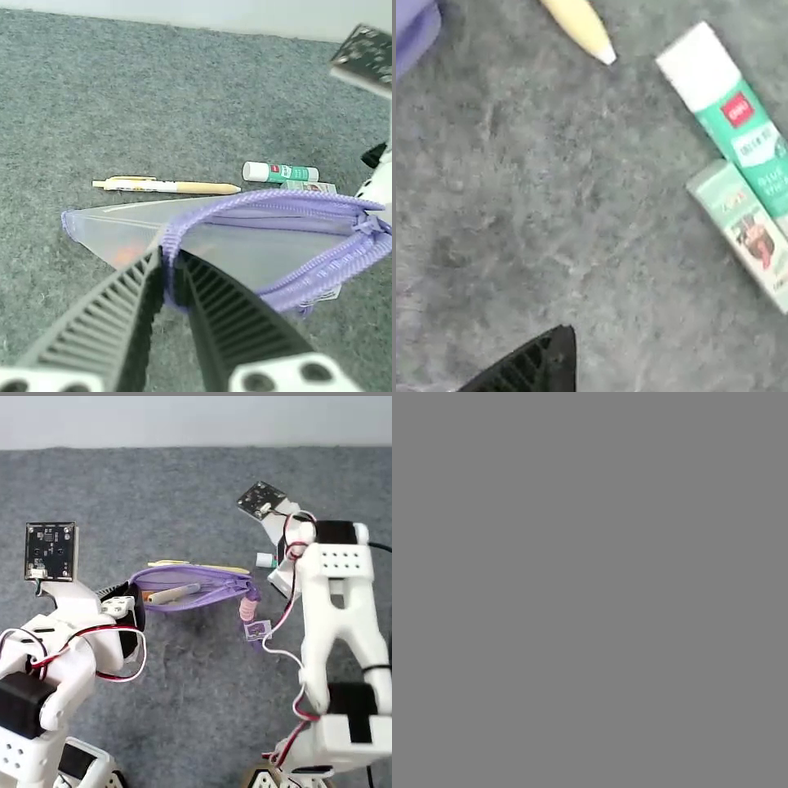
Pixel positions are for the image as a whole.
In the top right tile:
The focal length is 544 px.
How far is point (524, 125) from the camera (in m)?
0.183
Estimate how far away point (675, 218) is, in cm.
19.9
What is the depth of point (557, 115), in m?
0.184
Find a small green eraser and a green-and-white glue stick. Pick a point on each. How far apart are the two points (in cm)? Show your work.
Small green eraser: at (752, 235), depth ≈ 18.9 cm
Green-and-white glue stick: at (746, 128), depth ≈ 17.8 cm
Gap across the image ≈ 3.5 cm
Depth gap = 18.9 - 17.8 = 1.1 cm
Total distance = sqrt(gap across the image^2 + depth gap^2) = sqrt(3.5^2 + 1.1^2) = 3.7 cm
